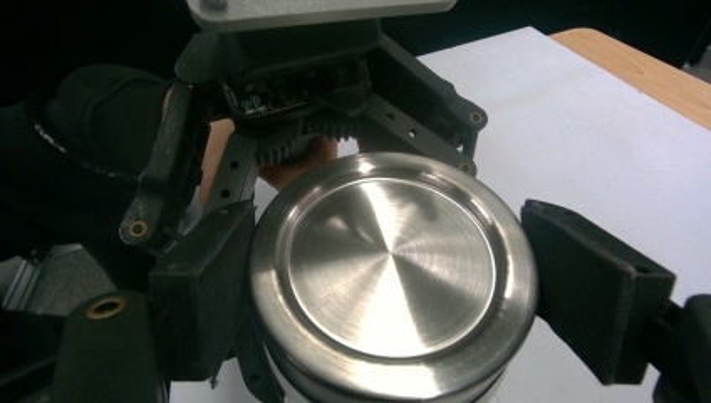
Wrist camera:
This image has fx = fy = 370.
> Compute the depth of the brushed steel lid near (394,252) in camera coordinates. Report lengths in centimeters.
~8.5 cm
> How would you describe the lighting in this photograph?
The lighting is uneven, with bright reflections in the centre and deep shadows in the background.
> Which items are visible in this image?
A round brushed-metal object, black gripper fingers and linkages, a white surface and part of a wooden table are visible.
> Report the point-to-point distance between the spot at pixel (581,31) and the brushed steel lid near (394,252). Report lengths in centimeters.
~59.6 cm
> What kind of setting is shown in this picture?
The setting is an indoor area with a wooden table partly covered by a flat white sheet or board, against a dark background.
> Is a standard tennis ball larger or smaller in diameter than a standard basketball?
A standard tennis ball is smaller in diameter than a standard basketball.
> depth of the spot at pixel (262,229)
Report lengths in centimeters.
~8.8 cm
